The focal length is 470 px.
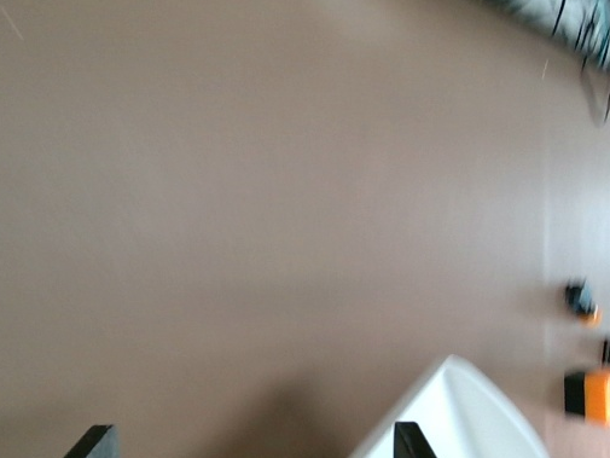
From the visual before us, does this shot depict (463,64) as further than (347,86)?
Yes

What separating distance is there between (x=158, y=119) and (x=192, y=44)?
75 millimetres

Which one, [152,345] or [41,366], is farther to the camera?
[152,345]

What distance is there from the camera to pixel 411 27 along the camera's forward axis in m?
0.591

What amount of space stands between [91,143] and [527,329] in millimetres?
693

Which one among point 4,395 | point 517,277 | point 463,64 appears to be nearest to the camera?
point 4,395

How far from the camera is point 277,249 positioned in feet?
1.475

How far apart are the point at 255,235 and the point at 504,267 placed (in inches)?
17.51

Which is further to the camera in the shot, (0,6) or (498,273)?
(498,273)

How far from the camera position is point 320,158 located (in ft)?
1.606

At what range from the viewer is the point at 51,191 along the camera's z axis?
32.7 centimetres

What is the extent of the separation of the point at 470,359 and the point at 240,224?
0.410 meters

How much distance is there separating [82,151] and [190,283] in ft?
0.435

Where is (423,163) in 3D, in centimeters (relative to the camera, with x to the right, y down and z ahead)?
(14.7, -8.1, 59.6)

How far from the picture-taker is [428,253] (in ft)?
1.959

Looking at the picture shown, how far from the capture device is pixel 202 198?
0.402 metres

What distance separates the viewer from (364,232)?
526 mm

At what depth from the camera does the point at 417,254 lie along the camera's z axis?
58.3cm

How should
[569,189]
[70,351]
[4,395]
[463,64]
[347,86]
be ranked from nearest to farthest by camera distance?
[4,395], [70,351], [347,86], [463,64], [569,189]

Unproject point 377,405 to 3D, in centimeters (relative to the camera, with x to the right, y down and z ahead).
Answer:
(8.3, 20.3, 52.9)

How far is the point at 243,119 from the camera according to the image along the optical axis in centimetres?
43.2

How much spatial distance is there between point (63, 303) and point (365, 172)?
336mm

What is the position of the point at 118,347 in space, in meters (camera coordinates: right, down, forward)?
(-0.144, 0.092, 0.351)
